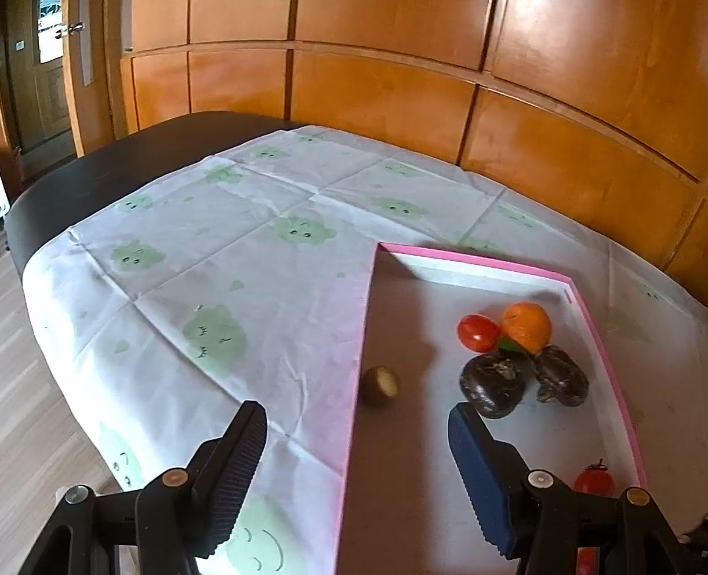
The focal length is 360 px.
Is the spot at (x=362, y=248) less than 80 centimeters from the camera?
1: No
2: Yes
2
which of the spot at (x=645, y=214) and the spot at (x=241, y=549) does the camera see from farther away
1: the spot at (x=241, y=549)
2: the spot at (x=645, y=214)
2
Could you estimate how far the spot at (x=378, y=147) is from the camera?
1: 39.4 centimeters
2: 55.2 centimeters
3: 28.1 centimeters
4: 20.1 centimeters
2
What depth does the camera see the spot at (x=505, y=512) at?
1: 3.7 centimeters
2: 6.2 centimeters
2
Not the pixel distance, the real one: how far is the spot at (x=218, y=565) from the spot at (x=645, y=214)?
1: 63.7 centimeters
2: 34.4 centimeters
3: 18.5 centimeters
4: 118.0 centimeters
1
Give me the depth of the spot at (x=218, y=565).
1: 29.0 centimeters
2: 13.6 centimeters
3: 6.3 centimeters
4: 3.0 centimeters
2
what depth is the spot at (x=385, y=472) at
1: 56.4 centimeters
2: 31.4 centimeters
3: 9.7 centimeters
4: 17.4 centimeters
4
